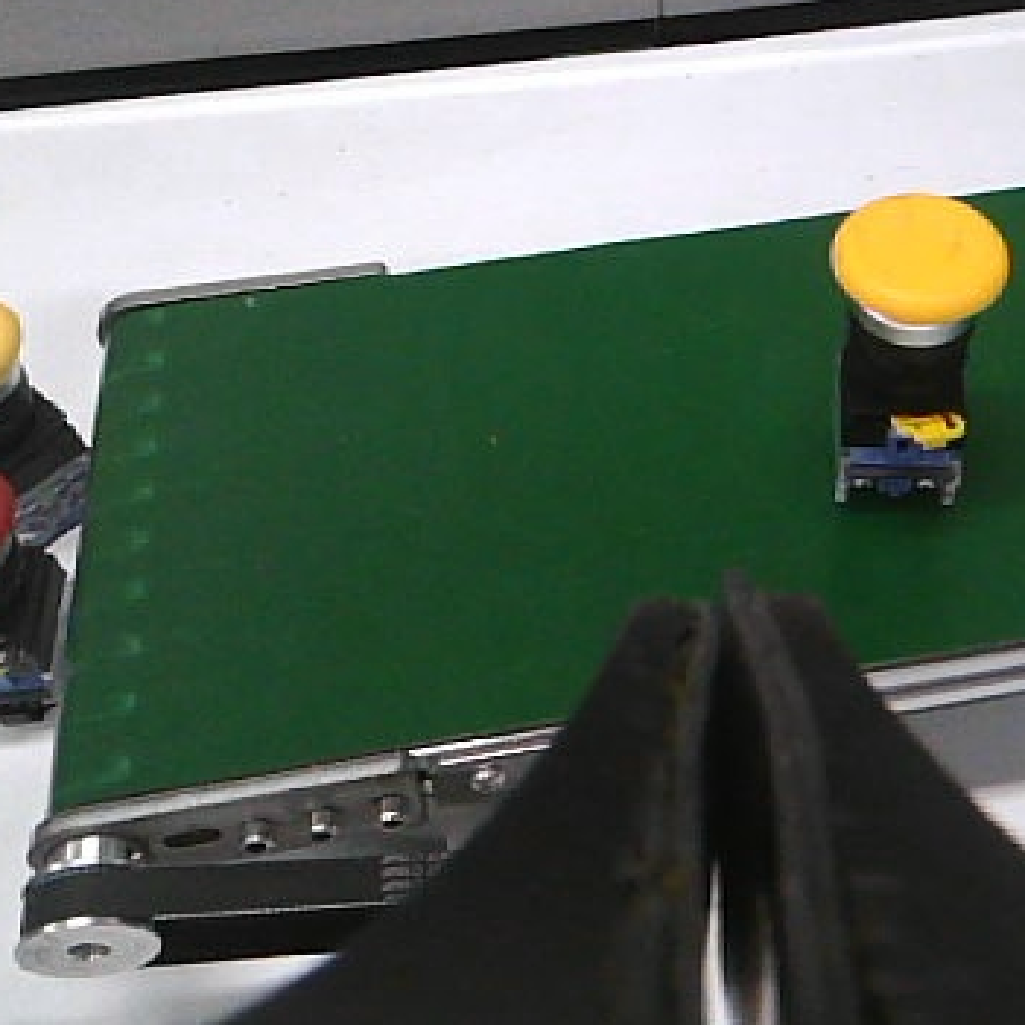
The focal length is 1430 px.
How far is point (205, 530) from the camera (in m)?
0.351
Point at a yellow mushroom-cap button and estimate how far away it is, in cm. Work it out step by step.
Pixel: (921, 261)
Opposite edges: (833, 259), (1008, 259)
Size in pixels = 1008 − 833 = 175 px
Physical size ≈ 3.7 cm
Distance = focal length × physical size / size in pixels = 1430 × 3.7 / 175 = 30.2 cm
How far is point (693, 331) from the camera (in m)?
0.393
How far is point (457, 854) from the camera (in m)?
0.077
